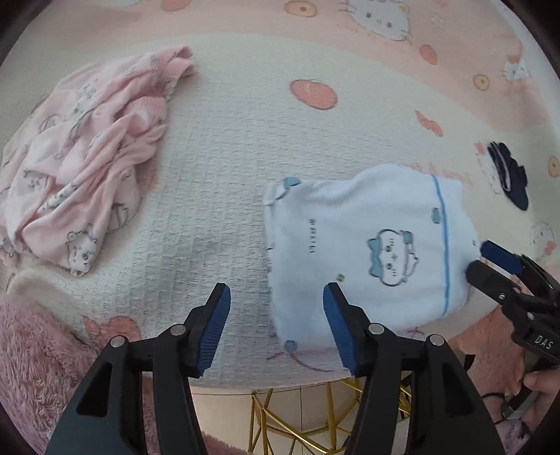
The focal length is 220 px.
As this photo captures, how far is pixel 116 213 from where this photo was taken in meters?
0.130

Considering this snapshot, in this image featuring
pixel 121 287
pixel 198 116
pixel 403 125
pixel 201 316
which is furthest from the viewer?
pixel 403 125

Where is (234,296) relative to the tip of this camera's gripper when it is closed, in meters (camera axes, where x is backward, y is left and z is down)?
(-0.009, 0.027, 0.009)

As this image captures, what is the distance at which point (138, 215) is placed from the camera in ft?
0.471

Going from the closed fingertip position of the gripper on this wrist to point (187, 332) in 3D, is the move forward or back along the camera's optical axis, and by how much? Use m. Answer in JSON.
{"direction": "back", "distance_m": 0.061}

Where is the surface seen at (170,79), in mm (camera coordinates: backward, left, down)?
(-164, 109, -157)

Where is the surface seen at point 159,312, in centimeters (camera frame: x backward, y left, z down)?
(-12.9, 8.1, 5.6)

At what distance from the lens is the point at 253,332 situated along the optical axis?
13.4cm

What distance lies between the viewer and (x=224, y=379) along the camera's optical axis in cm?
12.3

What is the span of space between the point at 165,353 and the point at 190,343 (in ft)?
0.035

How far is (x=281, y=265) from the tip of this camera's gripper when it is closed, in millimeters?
15

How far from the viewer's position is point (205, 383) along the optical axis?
0.121m

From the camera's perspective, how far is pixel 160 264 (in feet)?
0.451

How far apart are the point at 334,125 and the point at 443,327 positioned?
0.783 feet

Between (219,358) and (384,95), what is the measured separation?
1.135 ft

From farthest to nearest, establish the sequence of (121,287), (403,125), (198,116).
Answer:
(403,125) → (198,116) → (121,287)

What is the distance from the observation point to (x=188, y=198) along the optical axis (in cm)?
15.4

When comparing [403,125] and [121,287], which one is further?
[403,125]

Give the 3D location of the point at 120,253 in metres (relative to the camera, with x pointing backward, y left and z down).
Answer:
(-0.133, 0.117, 0.016)

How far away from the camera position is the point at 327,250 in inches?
5.52

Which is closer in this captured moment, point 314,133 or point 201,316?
point 201,316

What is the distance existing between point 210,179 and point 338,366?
0.571 feet

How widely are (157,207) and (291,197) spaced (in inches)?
3.98

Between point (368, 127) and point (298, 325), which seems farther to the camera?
point (368, 127)

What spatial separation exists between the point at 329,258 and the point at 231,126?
14.0 cm

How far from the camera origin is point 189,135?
0.553 feet

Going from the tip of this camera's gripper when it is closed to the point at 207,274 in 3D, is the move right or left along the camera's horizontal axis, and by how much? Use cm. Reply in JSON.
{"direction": "left", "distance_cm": 4.6}
